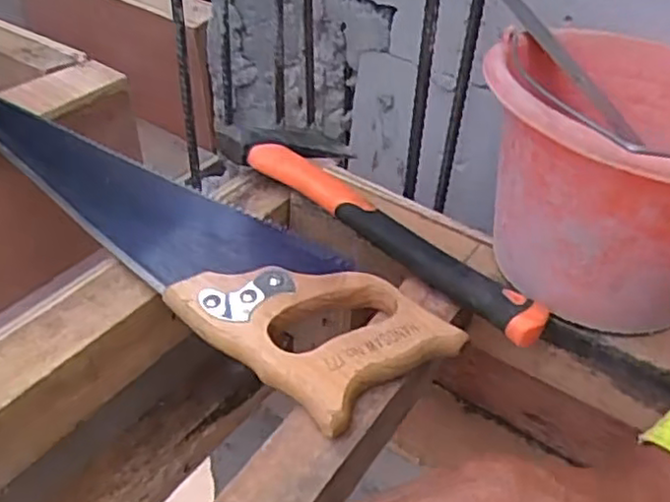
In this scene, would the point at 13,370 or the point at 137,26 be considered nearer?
the point at 13,370

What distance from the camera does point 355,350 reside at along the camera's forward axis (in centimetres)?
45.3

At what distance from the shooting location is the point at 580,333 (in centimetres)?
51.1

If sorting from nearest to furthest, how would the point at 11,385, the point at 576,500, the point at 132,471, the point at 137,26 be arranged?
1. the point at 576,500
2. the point at 11,385
3. the point at 132,471
4. the point at 137,26

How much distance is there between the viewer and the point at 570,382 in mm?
540

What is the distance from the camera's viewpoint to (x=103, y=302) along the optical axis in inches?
20.46

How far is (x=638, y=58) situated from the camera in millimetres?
571

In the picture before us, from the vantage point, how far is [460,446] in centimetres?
69.7

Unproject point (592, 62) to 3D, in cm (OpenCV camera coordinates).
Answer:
(21.6, -15.8, 57.2)

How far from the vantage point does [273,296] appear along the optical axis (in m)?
0.490

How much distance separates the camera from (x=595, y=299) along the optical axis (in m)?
0.485

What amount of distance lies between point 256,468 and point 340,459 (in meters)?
0.050

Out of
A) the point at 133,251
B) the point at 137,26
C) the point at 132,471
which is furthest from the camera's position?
the point at 137,26

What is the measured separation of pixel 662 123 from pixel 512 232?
0.169m

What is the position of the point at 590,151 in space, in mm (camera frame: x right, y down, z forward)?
(149, -58, 399)

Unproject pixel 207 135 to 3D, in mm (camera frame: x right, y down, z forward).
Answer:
(-176, -160, 961)

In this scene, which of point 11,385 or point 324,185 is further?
point 324,185

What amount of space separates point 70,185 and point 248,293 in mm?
215

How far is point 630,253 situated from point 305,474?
9.82 inches

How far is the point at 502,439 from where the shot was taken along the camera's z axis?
68.9 centimetres

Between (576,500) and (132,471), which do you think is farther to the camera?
(132,471)

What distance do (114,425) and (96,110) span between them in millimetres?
323

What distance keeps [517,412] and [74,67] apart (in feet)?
1.958
